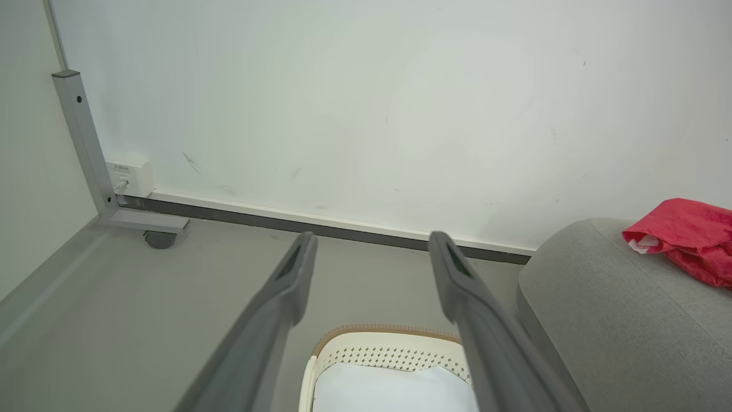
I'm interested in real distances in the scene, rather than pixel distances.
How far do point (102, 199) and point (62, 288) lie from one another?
0.201 meters

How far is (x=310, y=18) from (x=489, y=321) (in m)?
0.659

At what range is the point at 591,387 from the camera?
467mm

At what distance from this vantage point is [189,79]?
604 mm

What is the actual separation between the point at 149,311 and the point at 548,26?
1.019 metres

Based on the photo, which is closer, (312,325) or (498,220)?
(312,325)

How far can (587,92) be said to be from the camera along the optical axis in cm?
64.6

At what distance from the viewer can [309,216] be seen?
813 mm

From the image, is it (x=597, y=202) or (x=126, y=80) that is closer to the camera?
(x=126, y=80)

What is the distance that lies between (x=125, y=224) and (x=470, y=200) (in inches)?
35.02

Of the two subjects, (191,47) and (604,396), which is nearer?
(604,396)

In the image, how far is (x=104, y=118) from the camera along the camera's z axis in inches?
25.18

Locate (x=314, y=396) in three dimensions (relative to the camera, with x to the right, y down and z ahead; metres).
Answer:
(-0.080, 0.272, 0.418)

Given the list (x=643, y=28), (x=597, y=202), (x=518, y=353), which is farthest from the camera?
(x=597, y=202)

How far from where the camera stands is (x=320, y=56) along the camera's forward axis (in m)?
0.590

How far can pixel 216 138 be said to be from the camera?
68.0 centimetres

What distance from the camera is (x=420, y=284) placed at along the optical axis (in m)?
0.786

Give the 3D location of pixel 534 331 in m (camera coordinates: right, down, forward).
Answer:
(0.386, 0.260, 0.630)

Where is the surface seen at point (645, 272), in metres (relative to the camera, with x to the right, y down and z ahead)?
(0.473, 0.092, 0.451)

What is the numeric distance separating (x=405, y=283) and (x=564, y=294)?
1.199 ft

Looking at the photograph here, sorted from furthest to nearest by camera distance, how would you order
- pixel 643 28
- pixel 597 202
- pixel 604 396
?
pixel 597 202, pixel 643 28, pixel 604 396

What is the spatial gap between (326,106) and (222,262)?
46.1 centimetres

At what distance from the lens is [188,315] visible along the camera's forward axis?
0.564 metres
